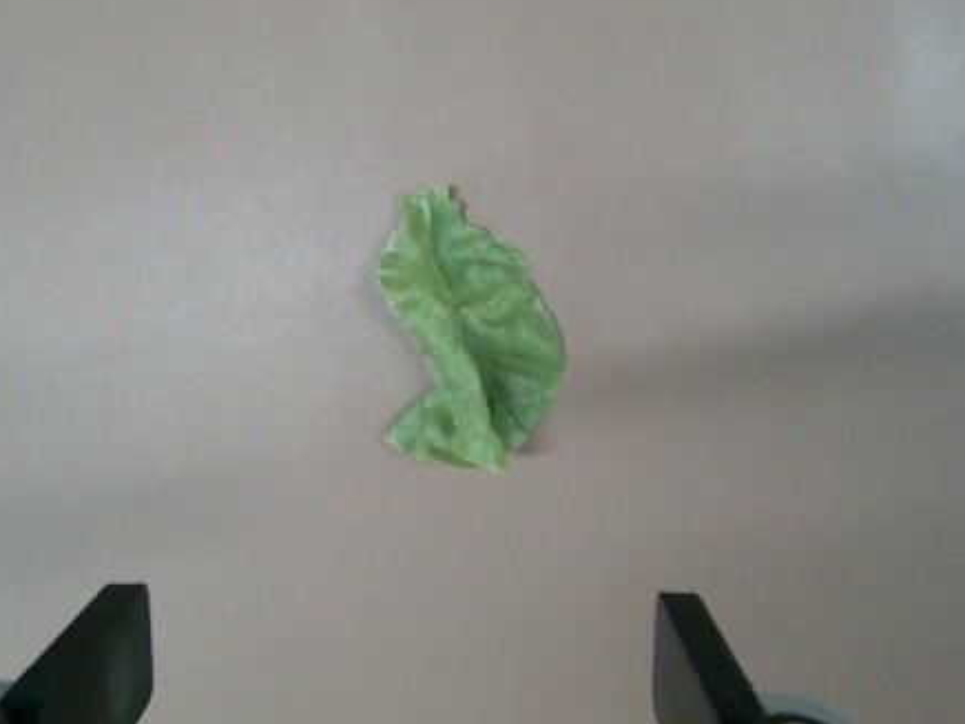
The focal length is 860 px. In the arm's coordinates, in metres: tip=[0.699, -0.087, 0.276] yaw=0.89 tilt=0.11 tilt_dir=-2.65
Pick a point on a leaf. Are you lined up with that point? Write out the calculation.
Leaf: pixel (459, 288)
Where the gripper would land: (496, 406)
Offset right in the image ≈ -0.016 m
Offset up in the image ≈ 0.061 m
Image right, in the arm's axes = (cos(yaw), sin(yaw)) = (cos(0.89), sin(0.89)) = (0.629, 0.777)
Image up, in the arm's axes = (-sin(yaw), cos(yaw)) = (-0.777, 0.629)
Move = offset right × image right + offset up × image up = -0.016 × (0.629, 0.777) + 0.061 × (-0.777, 0.629) = (-0.057, 0.026) m
New position = tip + move = (0.699, -0.087) + (-0.057, 0.026) = (0.642, -0.061) m
Distance to move = √((-0.057)² + 0.026²) = 0.063 m
Lined up (within 0.02 m)? 0.063 ≥ 0.02, so no
